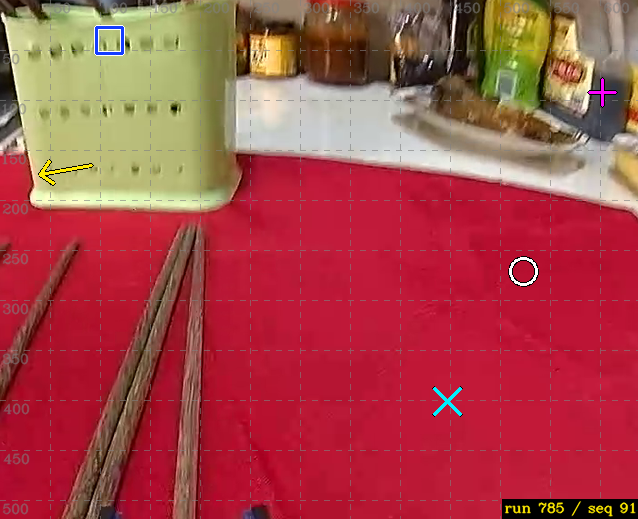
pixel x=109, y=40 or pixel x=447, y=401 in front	pixel x=447, y=401
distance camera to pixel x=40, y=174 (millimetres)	346
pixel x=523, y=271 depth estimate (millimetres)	326
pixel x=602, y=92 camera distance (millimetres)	717
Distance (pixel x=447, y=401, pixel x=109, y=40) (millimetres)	266
